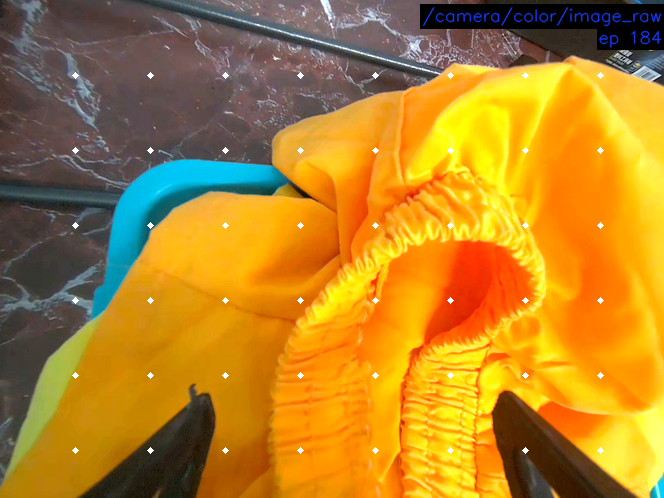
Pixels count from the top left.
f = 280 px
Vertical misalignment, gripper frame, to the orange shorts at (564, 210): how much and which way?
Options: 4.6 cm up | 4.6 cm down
4.6 cm up
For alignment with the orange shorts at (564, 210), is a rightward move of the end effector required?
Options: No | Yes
Yes
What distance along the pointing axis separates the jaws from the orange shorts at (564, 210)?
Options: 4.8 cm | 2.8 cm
4.8 cm
